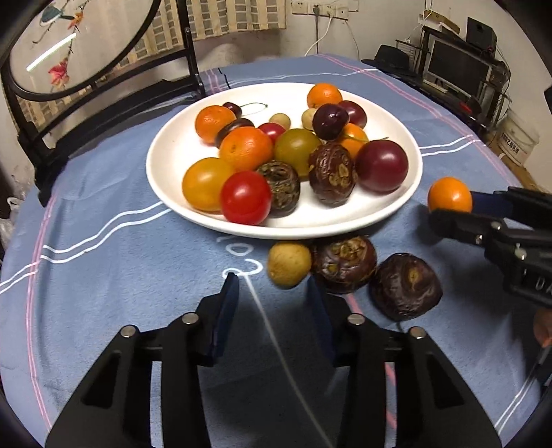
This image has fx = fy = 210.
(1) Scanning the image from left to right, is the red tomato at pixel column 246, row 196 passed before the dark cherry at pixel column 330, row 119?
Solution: yes
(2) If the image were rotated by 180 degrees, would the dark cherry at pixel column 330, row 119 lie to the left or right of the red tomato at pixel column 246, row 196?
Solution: left
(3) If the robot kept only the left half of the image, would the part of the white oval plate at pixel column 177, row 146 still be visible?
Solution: yes
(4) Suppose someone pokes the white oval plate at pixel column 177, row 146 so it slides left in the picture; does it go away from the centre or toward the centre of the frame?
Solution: away from the centre
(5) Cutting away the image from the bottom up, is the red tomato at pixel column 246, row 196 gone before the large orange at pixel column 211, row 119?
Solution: yes
